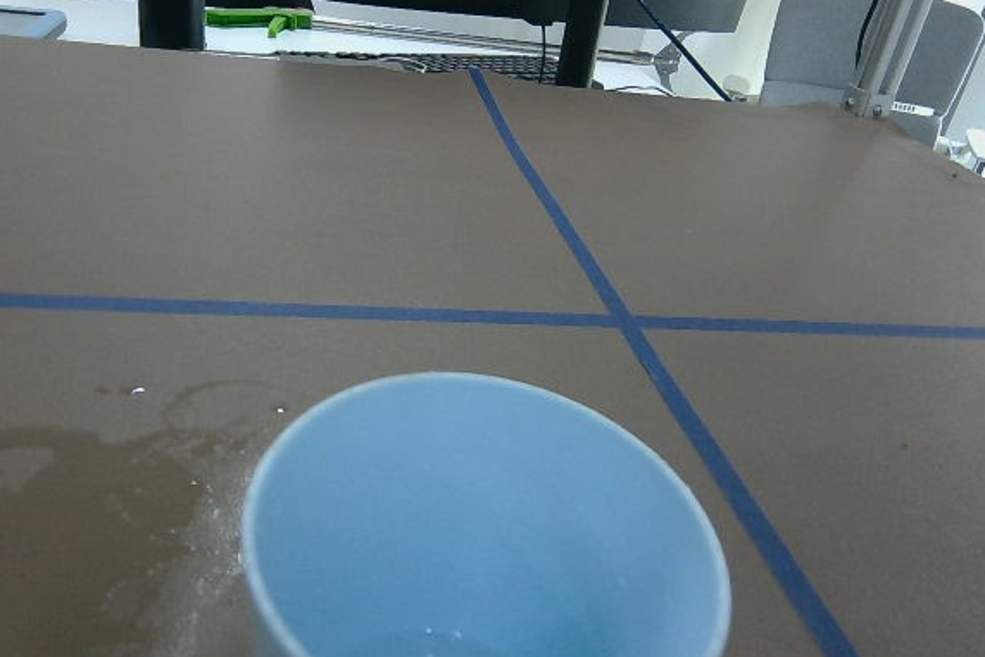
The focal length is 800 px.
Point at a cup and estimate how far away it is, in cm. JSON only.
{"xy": [457, 526], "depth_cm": 16.9}
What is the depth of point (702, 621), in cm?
12.4
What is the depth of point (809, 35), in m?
1.86
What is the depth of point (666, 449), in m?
0.28
